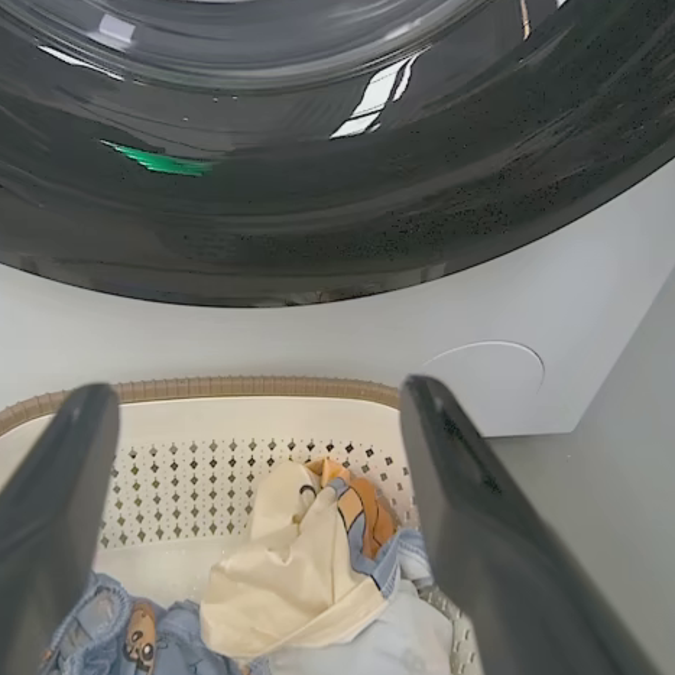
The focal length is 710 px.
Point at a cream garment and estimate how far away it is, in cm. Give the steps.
Position in the image: (291, 597)
Opposite edges: (269, 474), (298, 645)
Apparent span = √((298 - 269)² + (645 - 474)²) = 173 px
True span ≈ 9.2 cm
Distance from the camera = focal length × true span / apparent span = 710 × 9.2 / 173 = 37.8 cm
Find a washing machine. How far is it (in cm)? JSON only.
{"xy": [67, 77], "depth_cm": 28.7}
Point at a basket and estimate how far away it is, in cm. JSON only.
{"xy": [214, 431], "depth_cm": 42.4}
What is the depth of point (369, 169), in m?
0.307
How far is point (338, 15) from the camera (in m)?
0.319
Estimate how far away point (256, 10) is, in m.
0.322
